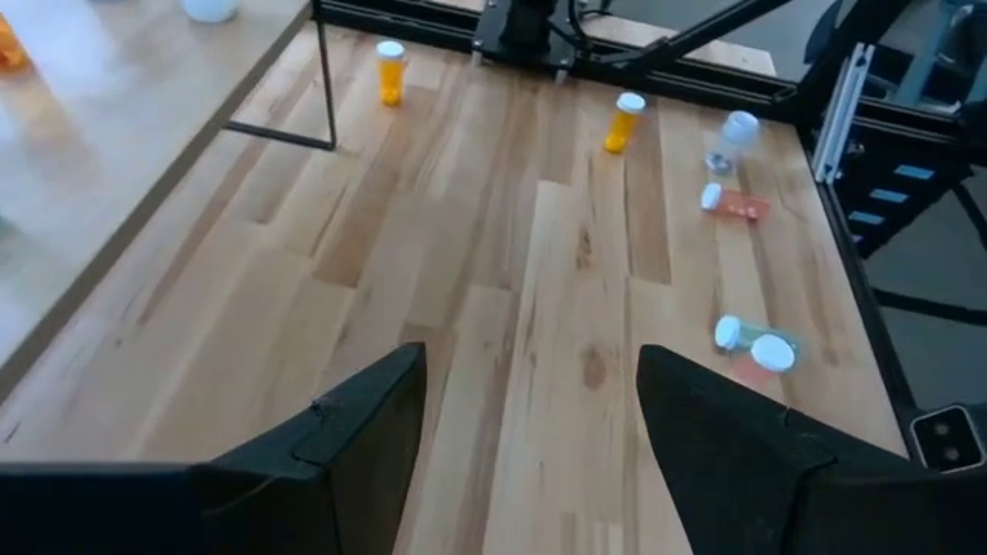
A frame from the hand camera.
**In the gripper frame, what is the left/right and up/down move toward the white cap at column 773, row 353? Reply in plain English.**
The sideways and vertical offset from the gripper's axis to the white cap at column 773, row 353 is 18.2 centimeters right and 11.0 centimeters down.

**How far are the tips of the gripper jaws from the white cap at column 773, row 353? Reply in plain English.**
The distance from the fingertips to the white cap at column 773, row 353 is 30.1 centimeters.

